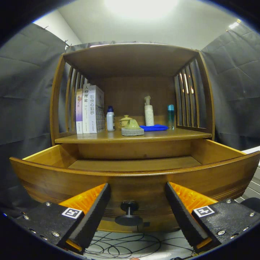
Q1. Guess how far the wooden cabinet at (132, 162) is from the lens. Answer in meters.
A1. About 0.425 m.

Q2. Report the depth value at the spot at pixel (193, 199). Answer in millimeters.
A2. About 83 mm.

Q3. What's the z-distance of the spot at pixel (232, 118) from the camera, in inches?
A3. About 30.8 in.

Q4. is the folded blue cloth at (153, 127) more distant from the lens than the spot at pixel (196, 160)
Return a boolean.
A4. True

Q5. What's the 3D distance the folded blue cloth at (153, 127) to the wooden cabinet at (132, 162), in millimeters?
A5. About 202 mm.

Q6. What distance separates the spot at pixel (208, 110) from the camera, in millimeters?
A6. About 335 mm.

